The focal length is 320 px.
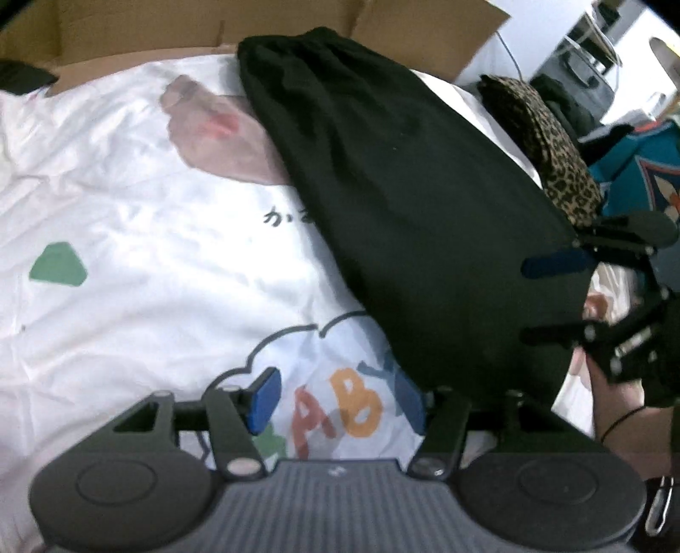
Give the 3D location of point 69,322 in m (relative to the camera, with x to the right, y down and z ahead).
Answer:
(-0.186, 0.018, 0.160)

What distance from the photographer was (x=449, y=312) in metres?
0.228

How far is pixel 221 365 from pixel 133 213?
0.466 ft

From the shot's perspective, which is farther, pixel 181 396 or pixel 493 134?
pixel 493 134

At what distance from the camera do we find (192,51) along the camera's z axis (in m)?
0.348

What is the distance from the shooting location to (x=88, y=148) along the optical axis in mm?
211

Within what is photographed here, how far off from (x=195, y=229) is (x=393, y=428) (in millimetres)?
200

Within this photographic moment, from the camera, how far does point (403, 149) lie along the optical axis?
0.289 metres

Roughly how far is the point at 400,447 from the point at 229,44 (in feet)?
1.920

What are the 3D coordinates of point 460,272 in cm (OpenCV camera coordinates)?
(10.2, -2.1, 24.8)

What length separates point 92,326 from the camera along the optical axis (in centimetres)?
16.5

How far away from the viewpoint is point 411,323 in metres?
0.216

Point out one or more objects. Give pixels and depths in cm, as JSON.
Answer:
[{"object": "white printed bedsheet", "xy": [128, 220], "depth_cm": 20.1}, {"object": "leopard-print folded garment", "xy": [549, 136], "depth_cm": 36.4}, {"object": "black garment", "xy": [408, 204], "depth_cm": 26.0}]

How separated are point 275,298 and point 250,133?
16.9 centimetres

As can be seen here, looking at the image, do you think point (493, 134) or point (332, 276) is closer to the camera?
point (332, 276)

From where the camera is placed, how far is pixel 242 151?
0.254 m

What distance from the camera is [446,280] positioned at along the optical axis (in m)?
0.240

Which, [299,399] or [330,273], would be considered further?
[330,273]
